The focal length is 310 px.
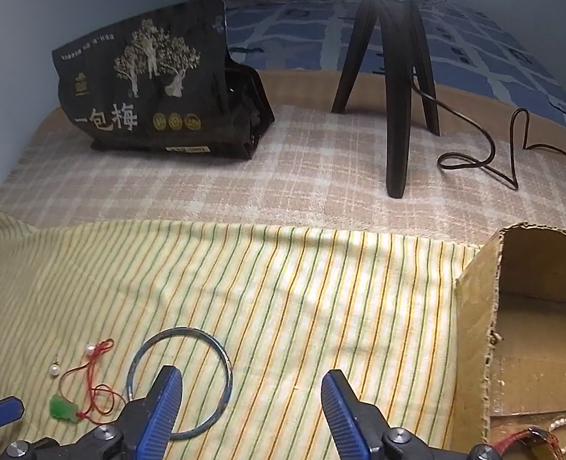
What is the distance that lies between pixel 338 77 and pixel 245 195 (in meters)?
0.228

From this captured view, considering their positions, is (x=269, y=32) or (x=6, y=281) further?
(x=269, y=32)

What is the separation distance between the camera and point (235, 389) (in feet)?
0.518

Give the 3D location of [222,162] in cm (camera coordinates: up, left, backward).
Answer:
(6.3, 5.4, -28.0)

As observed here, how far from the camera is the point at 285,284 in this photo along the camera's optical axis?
0.194m

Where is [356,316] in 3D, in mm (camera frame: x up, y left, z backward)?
(-49, -44, -176)

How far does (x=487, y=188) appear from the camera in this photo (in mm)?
236

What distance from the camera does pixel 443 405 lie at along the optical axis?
0.138m

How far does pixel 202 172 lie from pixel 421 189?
0.619ft

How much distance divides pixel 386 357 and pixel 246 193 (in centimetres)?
16.1

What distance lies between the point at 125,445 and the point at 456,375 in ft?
0.558

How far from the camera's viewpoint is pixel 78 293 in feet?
0.681

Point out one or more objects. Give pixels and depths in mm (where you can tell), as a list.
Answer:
- black tripod (393,64): 196 mm
- pendant (64,407): 152 mm
- black printed bag (153,89): 245 mm
- cardboard box (479,344): 112 mm
- bangle (229,370)
- looping cable (493,150)

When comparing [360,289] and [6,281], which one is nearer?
[360,289]

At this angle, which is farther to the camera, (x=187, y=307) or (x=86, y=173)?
(x=86, y=173)

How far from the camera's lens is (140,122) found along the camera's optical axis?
27.2 cm

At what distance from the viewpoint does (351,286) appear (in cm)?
18.8

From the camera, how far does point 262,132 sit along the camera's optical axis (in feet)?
0.976
